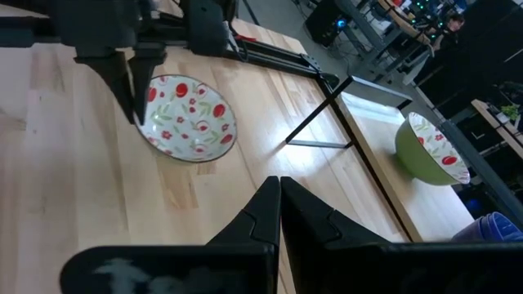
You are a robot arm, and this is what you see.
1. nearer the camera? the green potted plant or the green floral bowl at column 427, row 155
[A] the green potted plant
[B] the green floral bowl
[B] the green floral bowl
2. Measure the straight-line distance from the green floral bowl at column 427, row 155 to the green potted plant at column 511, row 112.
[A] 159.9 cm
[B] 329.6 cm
[B] 329.6 cm
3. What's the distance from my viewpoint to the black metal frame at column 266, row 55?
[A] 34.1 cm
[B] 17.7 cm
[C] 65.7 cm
[C] 65.7 cm
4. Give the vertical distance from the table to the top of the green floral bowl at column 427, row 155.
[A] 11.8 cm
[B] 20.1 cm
[B] 20.1 cm
